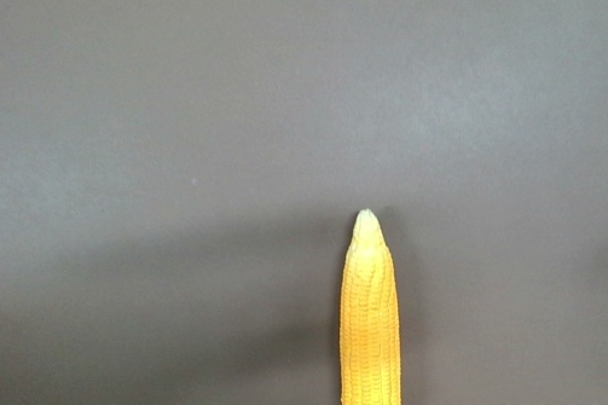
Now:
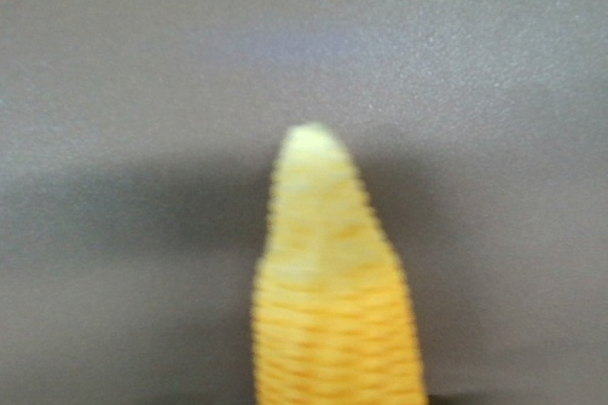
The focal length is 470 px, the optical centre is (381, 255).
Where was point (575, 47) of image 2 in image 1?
[434, 176]
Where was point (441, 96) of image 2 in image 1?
[389, 193]
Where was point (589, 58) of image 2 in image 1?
[440, 179]
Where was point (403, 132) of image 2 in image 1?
[375, 206]
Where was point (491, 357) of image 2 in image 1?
[412, 289]
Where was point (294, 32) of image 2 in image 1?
[337, 173]
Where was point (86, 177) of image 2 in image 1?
[263, 223]
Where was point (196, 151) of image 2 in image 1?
[303, 214]
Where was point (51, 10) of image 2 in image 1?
[257, 168]
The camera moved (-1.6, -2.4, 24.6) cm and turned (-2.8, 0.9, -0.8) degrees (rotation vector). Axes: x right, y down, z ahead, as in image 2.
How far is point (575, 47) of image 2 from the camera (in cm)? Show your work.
Same point in image 1: (434, 176)
Lens distortion: small
Corrected for the turn = (434, 176) rotated by (2.8, -0.9, 0.8) degrees = (428, 153)
Parallax in x = 428 - 575 = -147 px
Pixels from centre = 428 - 381 = 47 px
Depth = (focal length · move right - pixels from centre · move ahead) / parallax = (470 · (-1.6) - 47 · 24.6) / (-147) = (-752 - 1156.2) / (-147) = -1908.2 / (-147) = 13.0 cm
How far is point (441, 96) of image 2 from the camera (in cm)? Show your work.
Same point in image 1: (389, 193)
Lens distortion: small
Corrected for the turn = (389, 193) rotated by (2.8, -0.9, 0.8) degrees = (383, 170)
Parallax in y = 170 - 96 = 74 px
Pixels from centre = 170 - 255 = -85 px
Depth = (focal length · move down - pixels from centre · move ahead) / parallax = (470 · (-2.4) - (-85) · 24.6) / 74 = (-1128 - (-2091)) / 74 = 963 / 74 = 13.0 cm
